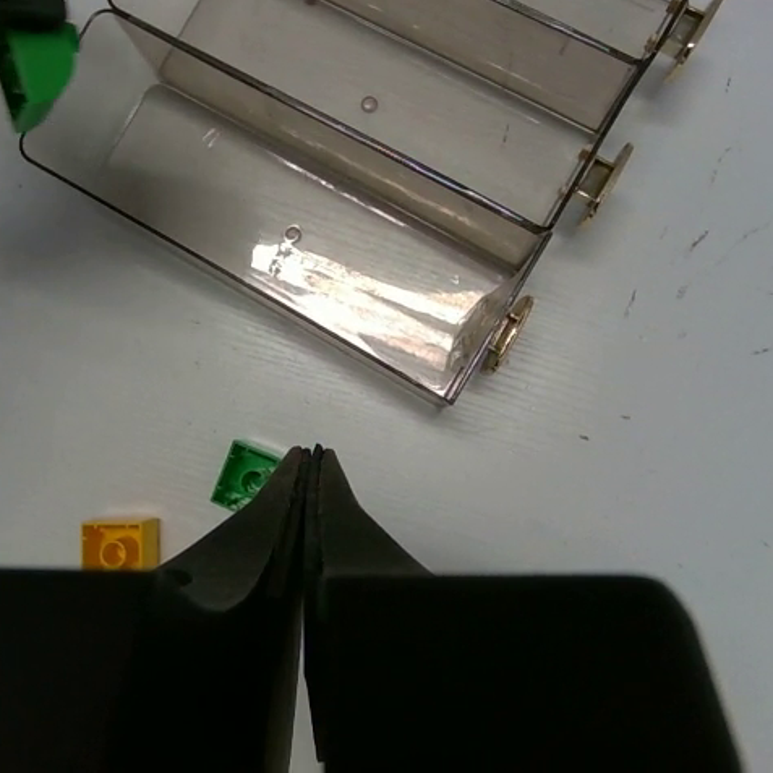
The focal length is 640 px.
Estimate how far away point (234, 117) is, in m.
0.33
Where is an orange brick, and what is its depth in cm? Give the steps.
Location: (120, 543)
Endpoints: (81, 543), (159, 543)
Apparent size = 159 - 81 = 78 px
Actual size ≈ 3.7 cm
Depth = focal length · actual size / apparent size = 640 · 3.7 / 78 = 30.4 cm
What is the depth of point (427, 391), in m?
0.31
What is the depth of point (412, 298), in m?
0.32
